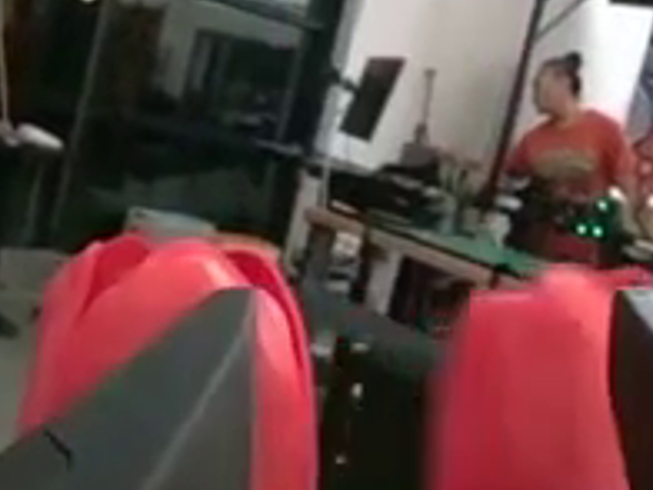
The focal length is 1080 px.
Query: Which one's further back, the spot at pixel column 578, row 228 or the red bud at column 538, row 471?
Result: the spot at pixel column 578, row 228
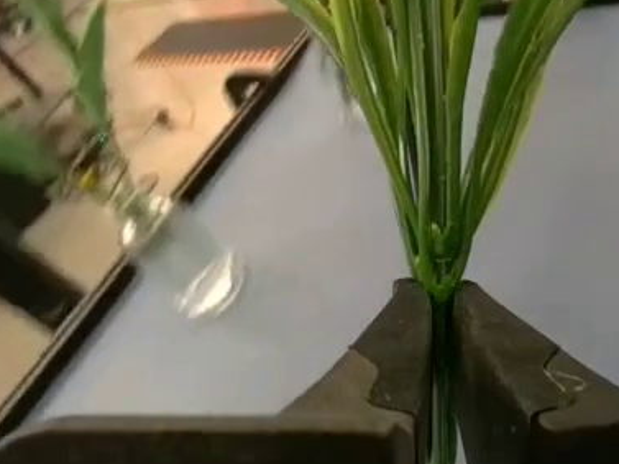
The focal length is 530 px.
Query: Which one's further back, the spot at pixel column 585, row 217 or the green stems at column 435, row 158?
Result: the spot at pixel column 585, row 217
